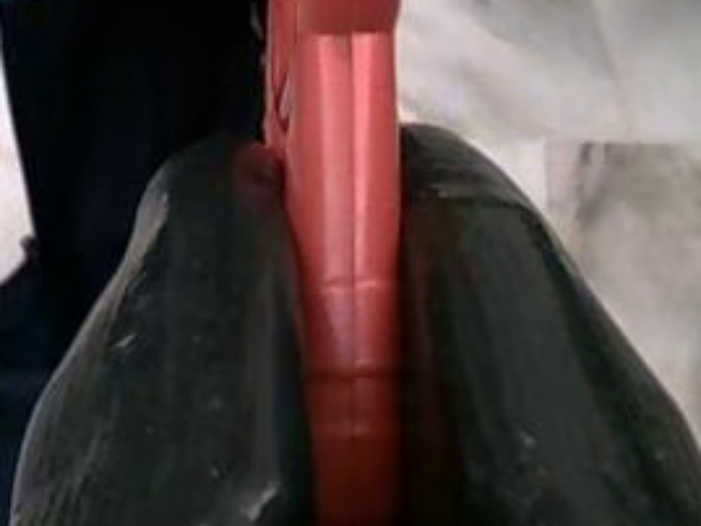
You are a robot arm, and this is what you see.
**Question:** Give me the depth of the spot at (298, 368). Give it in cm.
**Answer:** 6.2 cm.

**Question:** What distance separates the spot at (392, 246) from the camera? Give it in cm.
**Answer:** 7.1 cm.

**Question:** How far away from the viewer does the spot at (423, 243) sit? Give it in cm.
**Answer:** 7.0 cm.

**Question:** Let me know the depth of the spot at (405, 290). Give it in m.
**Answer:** 0.070 m.

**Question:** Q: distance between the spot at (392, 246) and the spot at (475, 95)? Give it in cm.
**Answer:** 105.1 cm.

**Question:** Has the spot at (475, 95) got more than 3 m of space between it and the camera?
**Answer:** No.

